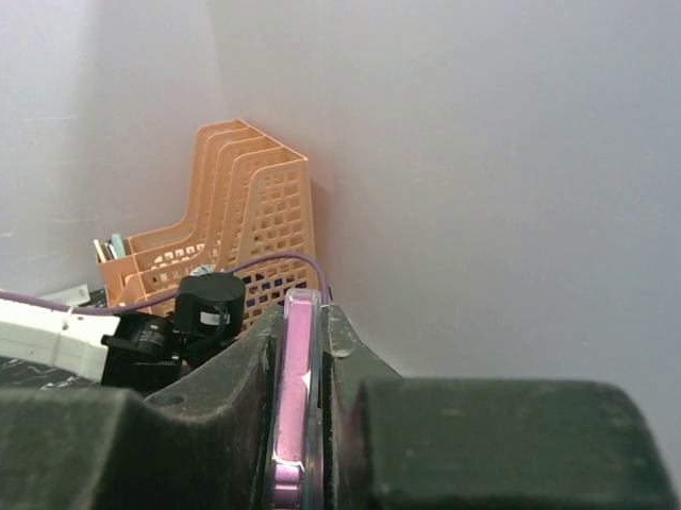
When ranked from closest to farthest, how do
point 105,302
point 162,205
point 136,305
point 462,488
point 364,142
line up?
point 462,488 < point 136,305 < point 364,142 < point 105,302 < point 162,205

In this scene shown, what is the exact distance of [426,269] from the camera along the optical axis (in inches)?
22.06

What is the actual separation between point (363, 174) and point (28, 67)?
0.60m

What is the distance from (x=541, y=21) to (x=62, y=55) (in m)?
0.76

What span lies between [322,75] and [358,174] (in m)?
0.15

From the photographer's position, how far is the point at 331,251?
0.74 m

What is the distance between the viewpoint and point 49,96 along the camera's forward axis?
77.4cm

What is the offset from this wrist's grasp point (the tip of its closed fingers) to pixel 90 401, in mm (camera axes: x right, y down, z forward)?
(-6, -8, -116)

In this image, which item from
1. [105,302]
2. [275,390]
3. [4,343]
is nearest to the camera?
[275,390]

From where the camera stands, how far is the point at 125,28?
80.0 centimetres

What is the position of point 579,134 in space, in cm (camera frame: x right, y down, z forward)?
(18.7, -9.4, 36.5)

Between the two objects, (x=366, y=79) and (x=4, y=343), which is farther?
(x=366, y=79)

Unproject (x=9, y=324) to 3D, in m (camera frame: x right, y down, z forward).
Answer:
(-0.320, 0.067, 0.431)

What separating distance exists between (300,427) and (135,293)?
726 mm

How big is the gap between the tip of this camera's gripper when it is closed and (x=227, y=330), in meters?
0.34

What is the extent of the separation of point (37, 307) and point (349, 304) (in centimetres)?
43.0

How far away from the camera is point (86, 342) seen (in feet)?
1.47

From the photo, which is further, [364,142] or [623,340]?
[364,142]

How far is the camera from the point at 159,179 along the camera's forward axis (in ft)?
3.04

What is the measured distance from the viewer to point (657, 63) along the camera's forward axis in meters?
0.31

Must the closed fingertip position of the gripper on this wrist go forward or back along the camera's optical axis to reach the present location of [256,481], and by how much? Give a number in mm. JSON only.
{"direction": "back", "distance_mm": 66}

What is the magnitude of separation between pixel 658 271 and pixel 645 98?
124mm

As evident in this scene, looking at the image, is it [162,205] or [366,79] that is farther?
[162,205]

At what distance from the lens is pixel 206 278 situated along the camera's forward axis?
47.9 centimetres

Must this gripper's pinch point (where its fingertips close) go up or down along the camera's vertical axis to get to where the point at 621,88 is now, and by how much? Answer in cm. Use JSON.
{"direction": "up", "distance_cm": 13.7}

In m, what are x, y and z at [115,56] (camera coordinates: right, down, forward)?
(-0.402, -0.354, 0.808)

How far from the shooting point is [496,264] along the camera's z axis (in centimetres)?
46.9
